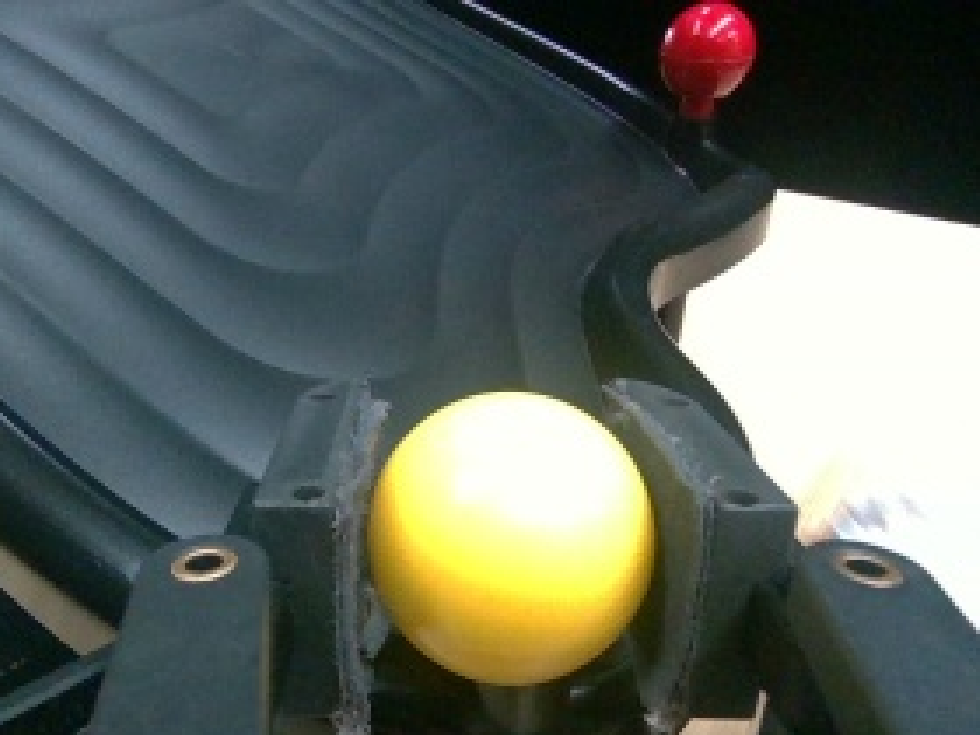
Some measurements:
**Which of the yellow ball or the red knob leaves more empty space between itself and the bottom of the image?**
The red knob.

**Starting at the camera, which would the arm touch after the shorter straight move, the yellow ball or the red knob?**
The yellow ball.

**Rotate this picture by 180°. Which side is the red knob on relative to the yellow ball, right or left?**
Left.

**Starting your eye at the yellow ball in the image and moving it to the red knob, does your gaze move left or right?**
Right.

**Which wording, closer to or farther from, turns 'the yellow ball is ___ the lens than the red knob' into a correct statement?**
Closer to.

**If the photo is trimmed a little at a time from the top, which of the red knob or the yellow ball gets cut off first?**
The red knob.

